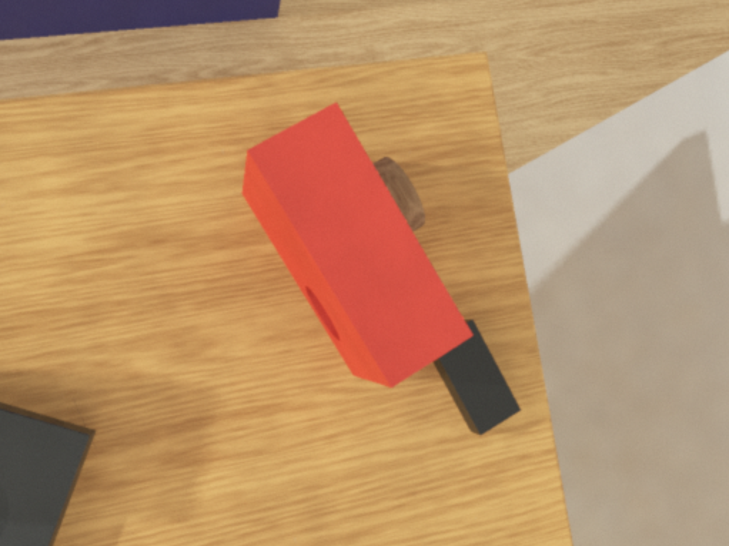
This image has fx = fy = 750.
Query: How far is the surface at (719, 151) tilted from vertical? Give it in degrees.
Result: 0
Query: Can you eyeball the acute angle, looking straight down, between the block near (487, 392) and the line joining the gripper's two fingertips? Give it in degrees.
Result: 61
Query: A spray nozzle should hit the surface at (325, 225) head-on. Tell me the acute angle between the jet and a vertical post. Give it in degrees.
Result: 0
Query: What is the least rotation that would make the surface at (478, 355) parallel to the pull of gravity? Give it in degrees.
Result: 90
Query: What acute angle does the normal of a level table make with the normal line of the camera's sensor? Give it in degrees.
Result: 11
